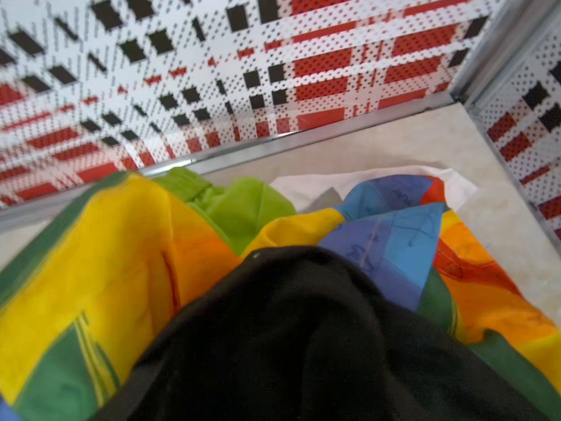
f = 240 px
- If I'm looking through this camera, how far away is the point at (77,242)? Roughly is fine.
- 10 cm
- How much distance separates the camera from the point at (323,153)? Roughly is fine.
- 32 cm
- How far is the point at (199,149) away from the point at (323,153)? Roughly is fine.
- 19 cm
- ok so the point at (22,272) and the point at (199,149), which one is further away from the camera in this shot
- the point at (199,149)
- how far the point at (22,272) from the point at (77,242)
Roughly is fine.
- 3 cm
